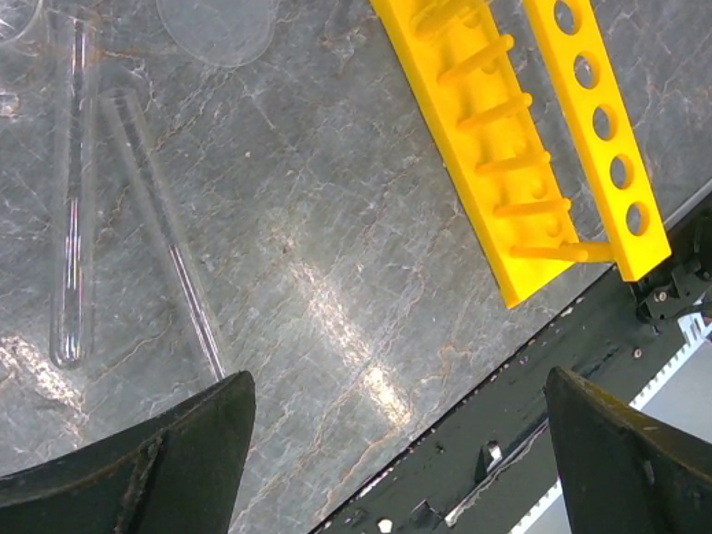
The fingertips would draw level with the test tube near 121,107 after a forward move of 184 millimeters.
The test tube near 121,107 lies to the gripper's left.
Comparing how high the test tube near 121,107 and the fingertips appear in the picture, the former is higher.
